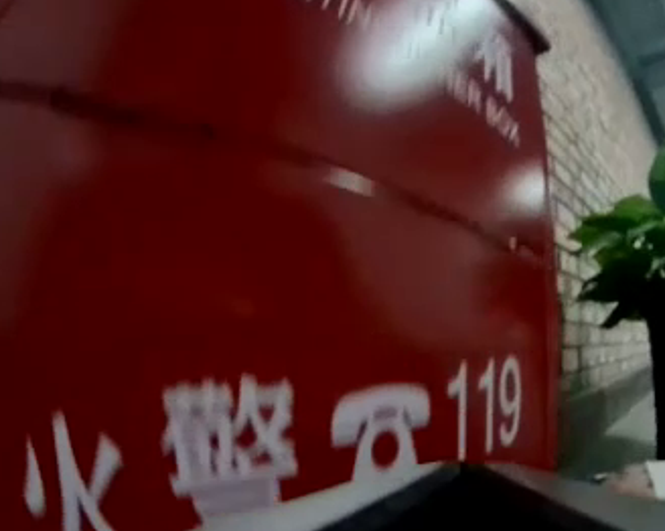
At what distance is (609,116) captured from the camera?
3.194ft

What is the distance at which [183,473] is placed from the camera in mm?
82

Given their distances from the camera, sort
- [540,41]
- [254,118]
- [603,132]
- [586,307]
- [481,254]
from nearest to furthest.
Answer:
[254,118] → [481,254] → [540,41] → [586,307] → [603,132]

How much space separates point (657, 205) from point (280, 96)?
1.944 ft

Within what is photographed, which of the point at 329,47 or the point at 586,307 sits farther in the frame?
the point at 586,307

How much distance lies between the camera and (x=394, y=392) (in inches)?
4.60

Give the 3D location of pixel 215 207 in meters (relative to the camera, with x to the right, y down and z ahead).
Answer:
(-0.037, -0.018, 0.101)

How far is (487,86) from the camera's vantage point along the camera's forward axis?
0.176 m

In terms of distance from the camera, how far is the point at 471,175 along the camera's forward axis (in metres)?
0.156

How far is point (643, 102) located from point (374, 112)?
3490 millimetres

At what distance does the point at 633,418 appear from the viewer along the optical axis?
2.052 ft

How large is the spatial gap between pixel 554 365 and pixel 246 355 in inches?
8.09

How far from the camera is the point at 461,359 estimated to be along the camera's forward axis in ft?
0.442

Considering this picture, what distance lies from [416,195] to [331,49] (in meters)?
0.074

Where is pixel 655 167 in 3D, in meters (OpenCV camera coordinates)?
(0.484, -0.188, 0.303)

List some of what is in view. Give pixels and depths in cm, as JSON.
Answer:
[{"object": "brick wall", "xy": [601, 102], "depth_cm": 93.3}]

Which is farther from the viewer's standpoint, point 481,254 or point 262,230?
point 481,254

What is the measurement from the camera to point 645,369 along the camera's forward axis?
2.766 feet
